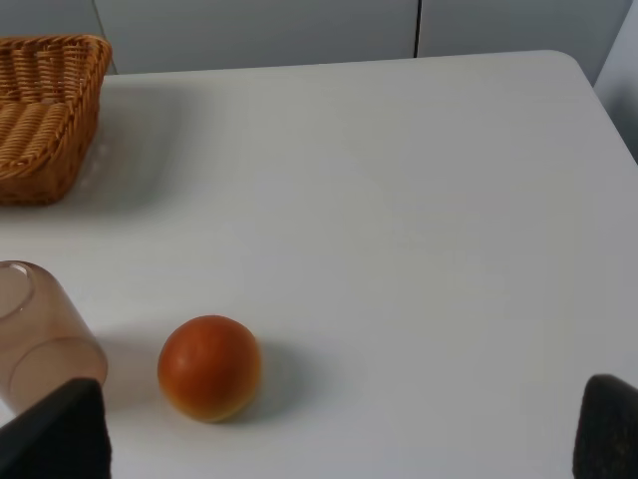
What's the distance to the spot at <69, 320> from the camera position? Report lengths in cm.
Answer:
Close to 37.0 cm.
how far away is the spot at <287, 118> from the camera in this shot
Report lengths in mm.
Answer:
Approximately 594 mm.
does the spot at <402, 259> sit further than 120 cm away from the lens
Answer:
No.
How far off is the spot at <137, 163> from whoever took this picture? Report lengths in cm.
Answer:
Approximately 55.3 cm.
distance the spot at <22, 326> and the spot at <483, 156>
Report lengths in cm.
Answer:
I get 40.3 cm.
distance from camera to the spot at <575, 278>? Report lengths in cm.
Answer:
Estimated at 46.5 cm.
